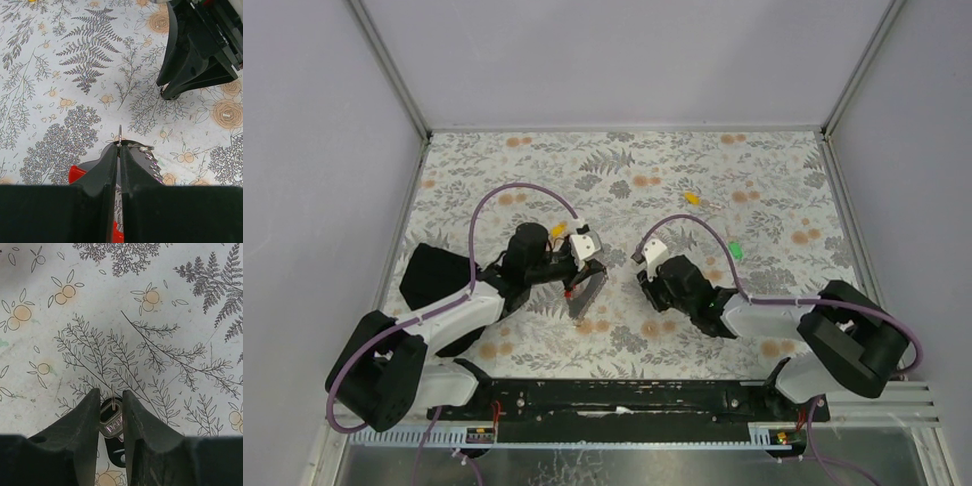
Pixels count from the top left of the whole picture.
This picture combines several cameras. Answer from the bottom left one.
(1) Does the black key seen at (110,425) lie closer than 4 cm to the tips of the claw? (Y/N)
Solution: Y.
